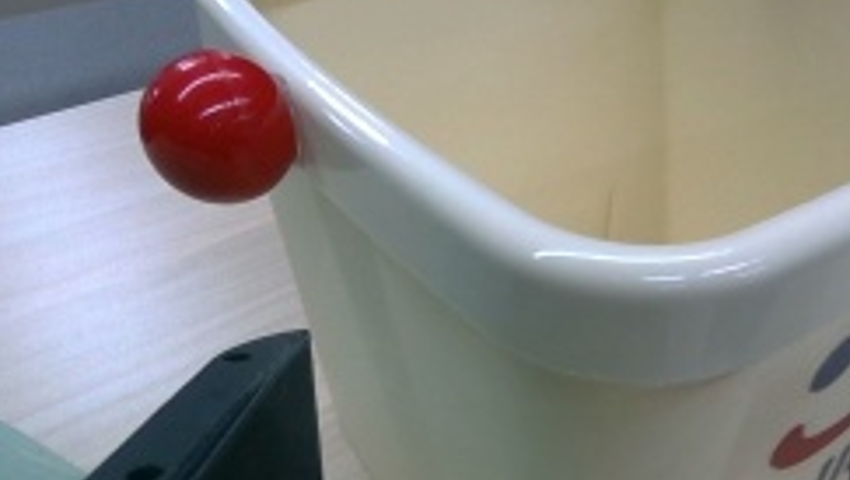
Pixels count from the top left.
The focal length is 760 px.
Estimate the shiny red ball knob at pixel (215, 127)'s real width, not how big it looks in the image. Answer: about 2.5 centimeters
Length of the straight line joining the shiny red ball knob at pixel (215, 127) and the bin at pixel (694, 127)? Answer: about 16.1 centimeters
Please report the distance between the lens and the shiny red ball knob at pixel (215, 127). Answer: about 12.3 centimeters
